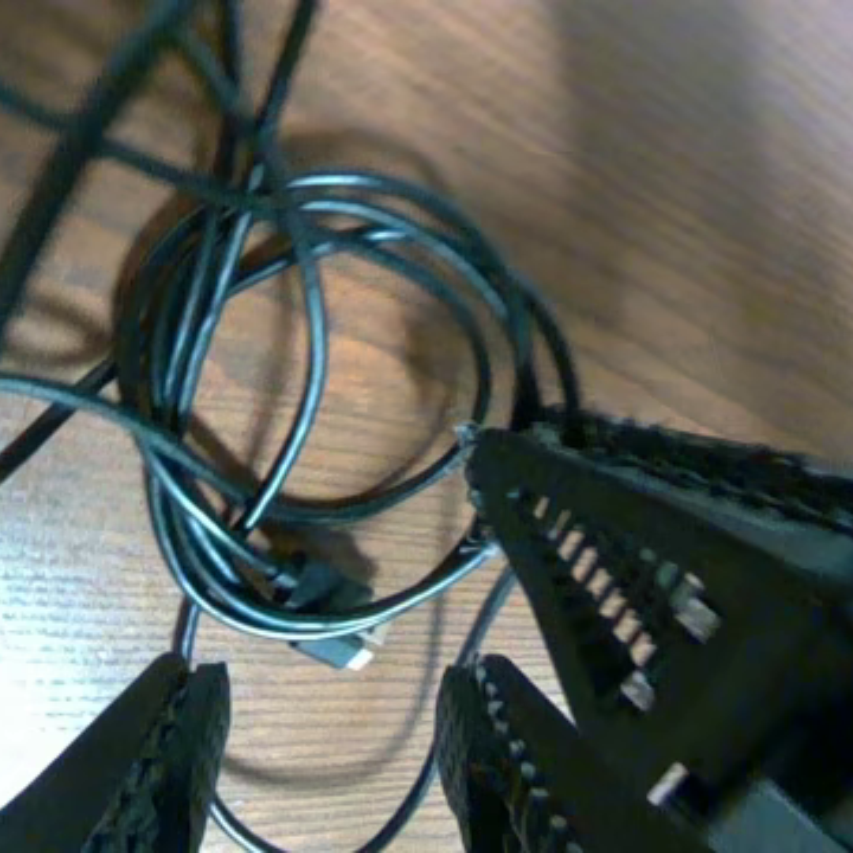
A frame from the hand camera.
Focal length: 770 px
how much further does the gripper need to advance to be level with the coil at [280, 377]
Report lengths in centimetres.
11.7 centimeters

Is the coil at [280, 377] on the left or right of the gripper as seen in the photo?
Left

How far to go forward till I'm level with the small plug at [335, 650]? Report lengths in centimetres.
9.8 centimeters

